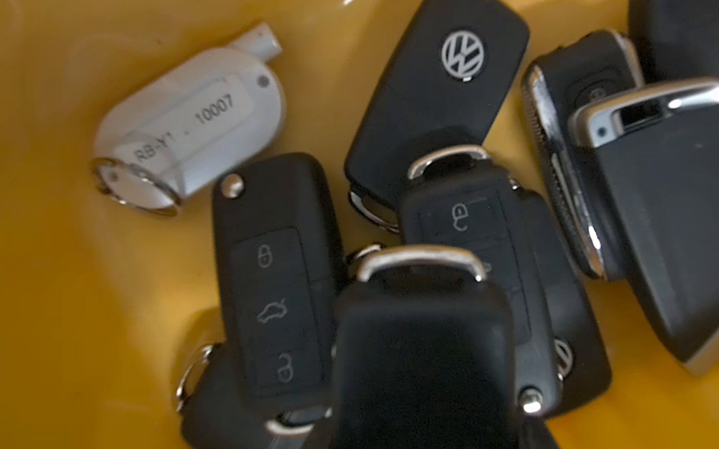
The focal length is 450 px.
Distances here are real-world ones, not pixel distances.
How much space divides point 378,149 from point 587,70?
2.41 inches

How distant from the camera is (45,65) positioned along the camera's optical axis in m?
0.112

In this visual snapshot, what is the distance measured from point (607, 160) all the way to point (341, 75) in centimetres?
7.9

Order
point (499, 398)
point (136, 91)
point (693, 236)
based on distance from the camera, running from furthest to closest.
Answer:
point (136, 91), point (693, 236), point (499, 398)

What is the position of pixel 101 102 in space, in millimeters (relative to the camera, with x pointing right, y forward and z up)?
(-68, 131, 31)

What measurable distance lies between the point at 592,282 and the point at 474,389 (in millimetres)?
88

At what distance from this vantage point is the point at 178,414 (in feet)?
0.485

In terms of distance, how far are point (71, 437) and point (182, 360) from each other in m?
0.031

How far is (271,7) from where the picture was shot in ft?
0.421

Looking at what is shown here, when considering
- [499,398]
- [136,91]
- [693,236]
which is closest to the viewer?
[499,398]

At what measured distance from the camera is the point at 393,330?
73mm

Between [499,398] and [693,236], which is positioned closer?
[499,398]

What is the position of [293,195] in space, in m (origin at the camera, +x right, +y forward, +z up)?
(-0.017, 0.126, 0.008)

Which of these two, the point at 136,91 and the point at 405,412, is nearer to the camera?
the point at 405,412

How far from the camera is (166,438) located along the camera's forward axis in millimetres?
144

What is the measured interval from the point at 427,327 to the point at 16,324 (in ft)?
0.336

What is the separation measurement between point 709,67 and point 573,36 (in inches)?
1.51

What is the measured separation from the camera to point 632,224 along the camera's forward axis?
0.111 metres

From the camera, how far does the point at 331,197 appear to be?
0.435 ft

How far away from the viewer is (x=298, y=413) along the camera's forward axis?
0.414 ft

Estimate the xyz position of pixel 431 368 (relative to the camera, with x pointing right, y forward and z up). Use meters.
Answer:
(0.012, 0.073, -0.021)

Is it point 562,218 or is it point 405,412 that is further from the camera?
point 562,218

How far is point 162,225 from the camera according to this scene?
145 millimetres
